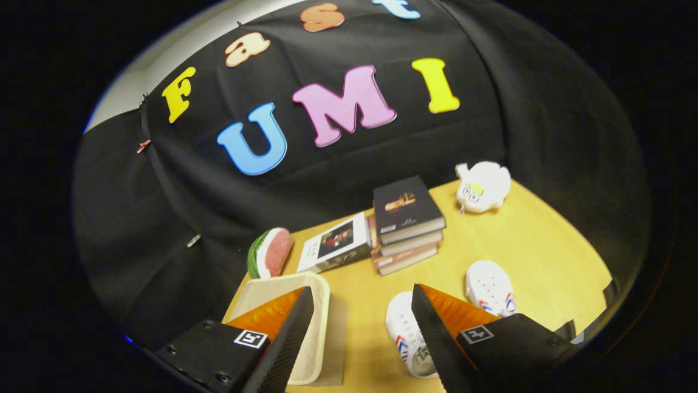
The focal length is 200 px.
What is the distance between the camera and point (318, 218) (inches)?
Somewhere near 38.3 inches.
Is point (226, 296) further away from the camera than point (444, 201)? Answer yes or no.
yes
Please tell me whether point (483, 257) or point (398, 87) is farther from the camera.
Probably point (398, 87).
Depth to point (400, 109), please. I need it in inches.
28.9 inches from the camera.
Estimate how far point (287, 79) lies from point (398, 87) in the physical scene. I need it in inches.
It comes to 18.2 inches.
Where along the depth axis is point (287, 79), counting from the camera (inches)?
That's 26.4 inches.
